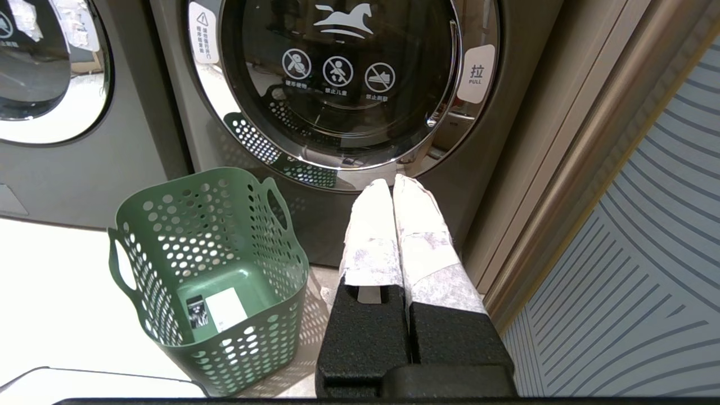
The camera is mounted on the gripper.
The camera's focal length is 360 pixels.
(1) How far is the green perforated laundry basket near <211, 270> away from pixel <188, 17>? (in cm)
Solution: 60.3 centimeters
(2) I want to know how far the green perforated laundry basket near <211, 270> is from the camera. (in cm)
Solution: 95.3 centimeters
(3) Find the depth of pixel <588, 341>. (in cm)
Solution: 32.5 centimeters
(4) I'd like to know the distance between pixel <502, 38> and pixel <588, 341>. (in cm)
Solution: 46.1 centimeters
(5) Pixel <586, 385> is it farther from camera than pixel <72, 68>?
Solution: no
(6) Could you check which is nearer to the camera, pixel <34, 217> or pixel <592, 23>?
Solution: pixel <592, 23>
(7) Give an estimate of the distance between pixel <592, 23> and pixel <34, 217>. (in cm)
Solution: 138.5 centimeters
